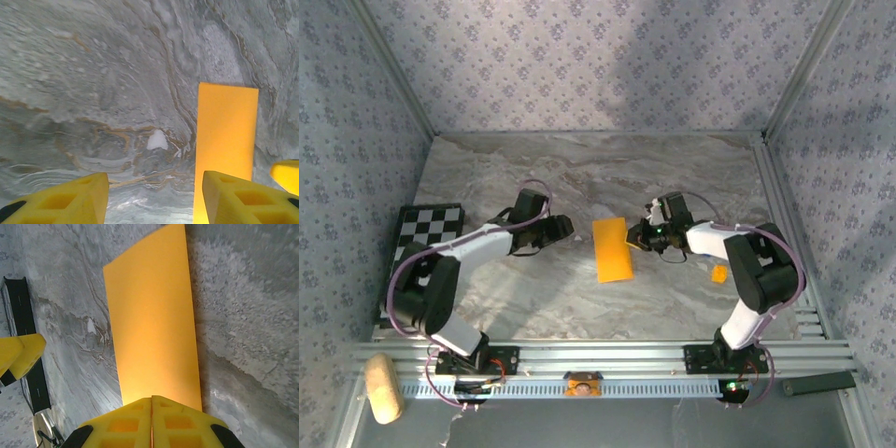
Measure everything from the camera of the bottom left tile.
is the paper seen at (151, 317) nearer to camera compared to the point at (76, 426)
yes
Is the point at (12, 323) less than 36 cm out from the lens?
no
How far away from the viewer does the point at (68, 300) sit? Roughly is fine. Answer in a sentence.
The point at (68, 300) appears at a camera distance of 25 cm.
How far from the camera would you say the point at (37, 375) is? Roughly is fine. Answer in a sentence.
From where the picture was taken, the point at (37, 375) is about 48 cm away.
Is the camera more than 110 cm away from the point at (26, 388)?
no
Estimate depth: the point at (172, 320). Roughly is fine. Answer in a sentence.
The point at (172, 320) lies at roughly 11 cm from the camera.
